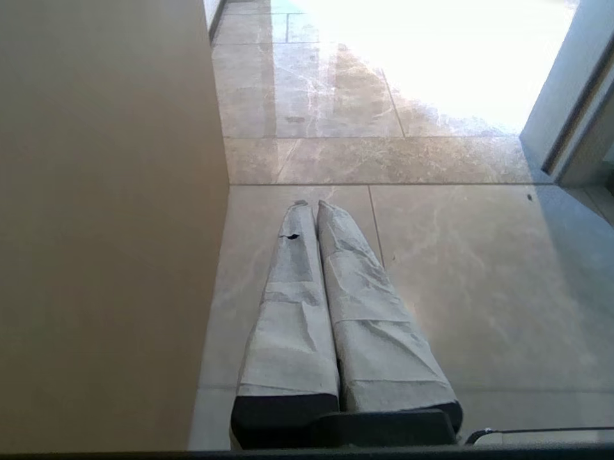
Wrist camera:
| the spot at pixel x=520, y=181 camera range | 1.258 metres |
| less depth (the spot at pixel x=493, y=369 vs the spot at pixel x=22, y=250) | the spot at pixel x=22, y=250 |
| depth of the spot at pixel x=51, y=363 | 0.302 metres |
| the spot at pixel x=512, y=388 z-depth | 0.808 metres |
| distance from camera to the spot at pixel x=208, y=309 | 0.891 metres |
